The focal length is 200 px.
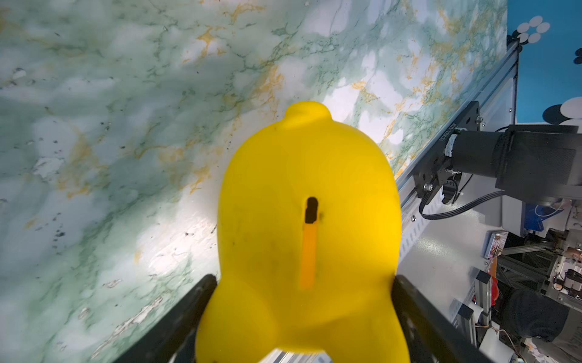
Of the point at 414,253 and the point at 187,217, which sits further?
the point at 414,253

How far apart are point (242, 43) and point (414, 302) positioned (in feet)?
0.555

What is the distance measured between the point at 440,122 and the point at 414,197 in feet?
0.384

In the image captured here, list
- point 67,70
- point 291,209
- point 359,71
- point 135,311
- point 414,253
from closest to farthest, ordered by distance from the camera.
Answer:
point 291,209, point 67,70, point 135,311, point 359,71, point 414,253

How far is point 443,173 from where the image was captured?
0.317 metres

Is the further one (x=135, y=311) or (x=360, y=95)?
(x=360, y=95)

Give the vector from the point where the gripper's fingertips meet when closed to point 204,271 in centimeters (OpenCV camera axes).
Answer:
(-7.6, 2.3, 6.5)

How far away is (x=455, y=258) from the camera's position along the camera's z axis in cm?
46.6

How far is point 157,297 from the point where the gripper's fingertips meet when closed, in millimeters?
118

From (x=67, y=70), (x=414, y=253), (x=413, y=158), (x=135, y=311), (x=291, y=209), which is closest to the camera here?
(x=291, y=209)

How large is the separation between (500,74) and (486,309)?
59.5cm

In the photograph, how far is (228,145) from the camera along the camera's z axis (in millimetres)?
152

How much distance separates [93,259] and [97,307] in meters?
0.031

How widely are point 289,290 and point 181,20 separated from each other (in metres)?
0.152

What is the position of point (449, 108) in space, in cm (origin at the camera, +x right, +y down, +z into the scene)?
(23.5, -9.3, 32.3)

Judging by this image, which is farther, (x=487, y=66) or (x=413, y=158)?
(x=487, y=66)

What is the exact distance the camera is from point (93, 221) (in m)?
0.119

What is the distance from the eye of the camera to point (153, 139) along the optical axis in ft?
0.415

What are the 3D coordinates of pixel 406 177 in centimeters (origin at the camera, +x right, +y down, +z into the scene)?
(15.1, 0.8, 29.2)

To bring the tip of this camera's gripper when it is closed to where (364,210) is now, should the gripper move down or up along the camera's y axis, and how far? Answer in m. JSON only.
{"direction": "up", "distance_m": 0.037}

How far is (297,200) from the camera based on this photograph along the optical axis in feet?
0.242

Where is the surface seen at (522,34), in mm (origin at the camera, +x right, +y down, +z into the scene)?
(459, -265, 418)

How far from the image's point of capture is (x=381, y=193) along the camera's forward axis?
78 mm

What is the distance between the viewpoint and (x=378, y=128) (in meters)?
0.240

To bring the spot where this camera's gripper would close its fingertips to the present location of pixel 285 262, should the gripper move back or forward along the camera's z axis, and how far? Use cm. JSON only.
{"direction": "back", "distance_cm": 2.3}

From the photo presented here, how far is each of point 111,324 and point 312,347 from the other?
145 millimetres

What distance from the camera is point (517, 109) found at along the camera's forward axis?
0.495 meters
